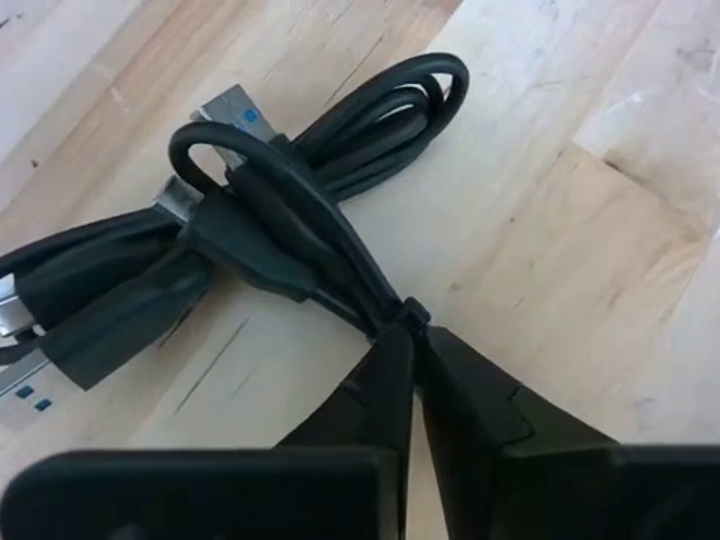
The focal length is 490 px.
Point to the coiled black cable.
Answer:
(224,242)

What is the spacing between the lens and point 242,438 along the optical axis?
108 millimetres

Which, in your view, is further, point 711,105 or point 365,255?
point 711,105

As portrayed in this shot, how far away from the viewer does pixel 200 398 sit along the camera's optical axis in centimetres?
11.0

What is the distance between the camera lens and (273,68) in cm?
12.5

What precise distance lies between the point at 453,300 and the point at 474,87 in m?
0.056

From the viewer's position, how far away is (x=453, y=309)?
0.114 metres

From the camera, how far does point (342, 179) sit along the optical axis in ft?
0.365

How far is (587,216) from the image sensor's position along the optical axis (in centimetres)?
11.8

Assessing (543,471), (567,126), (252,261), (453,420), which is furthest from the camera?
(567,126)

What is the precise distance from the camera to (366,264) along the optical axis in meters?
0.101

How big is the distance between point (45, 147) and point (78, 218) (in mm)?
21

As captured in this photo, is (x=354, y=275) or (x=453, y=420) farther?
(x=354, y=275)

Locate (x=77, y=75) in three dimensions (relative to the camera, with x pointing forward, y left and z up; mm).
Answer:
(125, 72, 49)

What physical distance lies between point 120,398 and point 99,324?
2.4cm

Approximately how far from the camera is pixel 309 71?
0.411 feet

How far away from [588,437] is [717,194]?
9.4cm

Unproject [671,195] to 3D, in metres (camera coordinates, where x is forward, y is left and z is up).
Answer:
(0.119, -0.078, 0.019)
